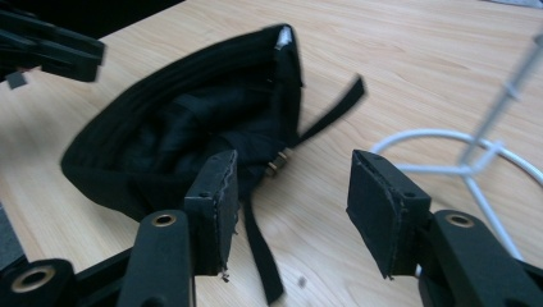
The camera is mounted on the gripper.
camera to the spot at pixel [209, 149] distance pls 0.237 meters.
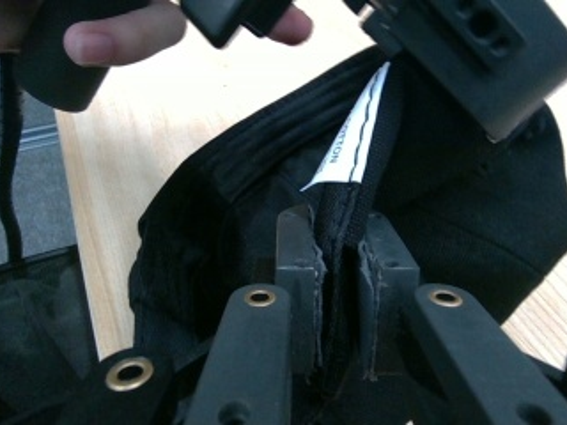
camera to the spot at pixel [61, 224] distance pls 0.955 meters.
